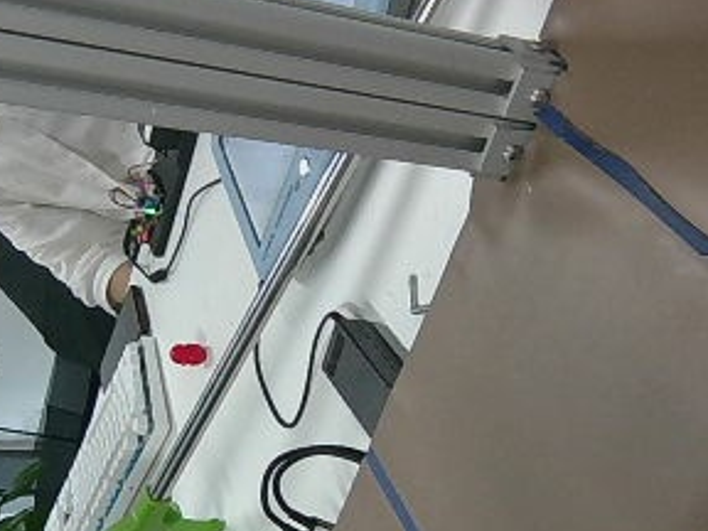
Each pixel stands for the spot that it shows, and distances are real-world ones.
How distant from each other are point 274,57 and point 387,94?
0.06 meters

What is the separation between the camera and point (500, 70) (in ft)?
1.82

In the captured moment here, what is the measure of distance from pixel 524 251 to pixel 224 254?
0.58m

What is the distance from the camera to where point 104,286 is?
1.72 m

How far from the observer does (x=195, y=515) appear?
3.749ft

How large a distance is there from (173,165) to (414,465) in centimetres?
67.8

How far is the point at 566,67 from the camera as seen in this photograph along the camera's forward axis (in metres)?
0.57

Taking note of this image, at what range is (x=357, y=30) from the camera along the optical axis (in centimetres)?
51.4

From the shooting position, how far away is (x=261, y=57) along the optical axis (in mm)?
501

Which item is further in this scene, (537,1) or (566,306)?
(537,1)

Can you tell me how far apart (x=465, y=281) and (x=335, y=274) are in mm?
303

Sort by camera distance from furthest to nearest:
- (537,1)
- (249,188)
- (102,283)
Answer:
(102,283)
(249,188)
(537,1)

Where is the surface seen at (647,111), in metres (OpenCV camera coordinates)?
(0.130, -0.068, 0.518)

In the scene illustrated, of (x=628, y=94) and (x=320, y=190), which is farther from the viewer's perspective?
(x=320, y=190)

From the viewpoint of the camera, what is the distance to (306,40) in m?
0.51

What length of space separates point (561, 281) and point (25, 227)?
132.1 centimetres

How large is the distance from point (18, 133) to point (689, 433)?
1324 mm

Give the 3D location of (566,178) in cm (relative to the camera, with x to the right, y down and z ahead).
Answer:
(10.3, -4.2, 56.1)

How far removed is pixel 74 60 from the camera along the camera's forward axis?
18.44 inches

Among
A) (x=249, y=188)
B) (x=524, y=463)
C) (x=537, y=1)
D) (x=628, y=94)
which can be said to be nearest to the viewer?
(x=628, y=94)

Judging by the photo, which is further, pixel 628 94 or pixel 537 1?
pixel 537 1

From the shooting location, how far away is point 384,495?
26.99 inches

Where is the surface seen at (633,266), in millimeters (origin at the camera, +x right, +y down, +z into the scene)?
(125, 1, 517)
